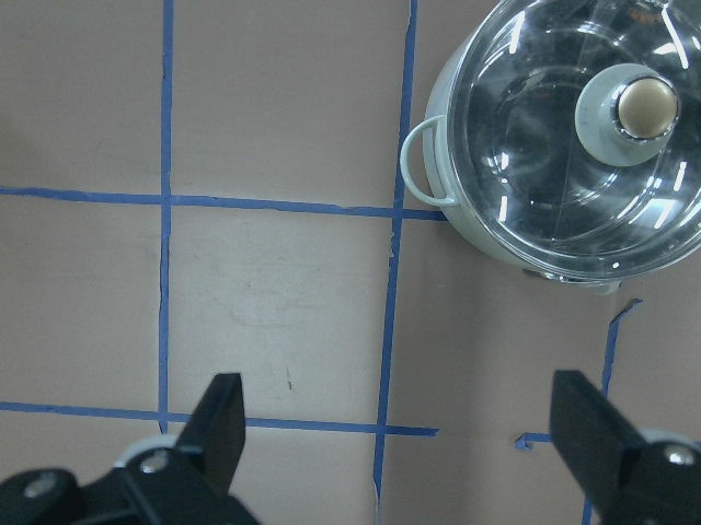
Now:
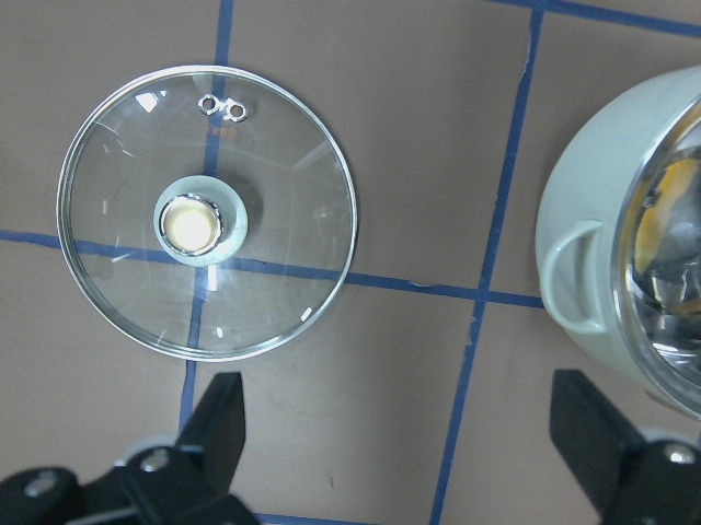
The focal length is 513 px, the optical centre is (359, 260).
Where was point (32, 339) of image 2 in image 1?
[37, 274]
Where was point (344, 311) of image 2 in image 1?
[284, 234]
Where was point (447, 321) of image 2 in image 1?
[371, 237]
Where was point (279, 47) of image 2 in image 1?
[213, 24]
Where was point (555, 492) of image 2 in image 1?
[486, 386]
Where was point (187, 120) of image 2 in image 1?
[146, 88]
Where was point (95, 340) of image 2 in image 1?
[87, 272]
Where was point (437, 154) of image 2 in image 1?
[347, 98]
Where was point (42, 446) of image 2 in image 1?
[49, 365]
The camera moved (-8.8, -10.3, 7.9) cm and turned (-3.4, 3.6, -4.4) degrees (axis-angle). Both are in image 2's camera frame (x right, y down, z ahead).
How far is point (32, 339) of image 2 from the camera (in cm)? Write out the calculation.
In image 1: (37, 274)
Lens distortion: small
Corrected for the turn = (37, 274) rotated by (3.4, -3.6, 4.4) degrees = (-9, 216)
Disparity in y = 216 - 339 = -123 px
Pixels from centre = 216 - 260 = -44 px
Depth = (focal length * move down - pixels from centre * move ahead) / disparity = (513 * (-10.3) - (-44) * 7.9) / (-123) = (-5283.9 - (-347.6)) / (-123) = -4936.3 / (-123) = 40.1 cm
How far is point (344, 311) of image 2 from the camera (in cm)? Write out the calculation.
In image 1: (284, 234)
Lens distortion: small
Corrected for the turn = (284, 234) rotated by (3.4, -3.6, 4.4) degrees = (254, 196)
Disparity in y = 196 - 311 = -115 px
Pixels from centre = 196 - 260 = -64 px
Depth = (focal length * move down - pixels from centre * move ahead) / disparity = (513 * (-10.3) - (-64) * 7.9) / (-115) = (-5283.9 - (-505.6)) / (-115) = -4778.3 / (-115) = 41.6 cm
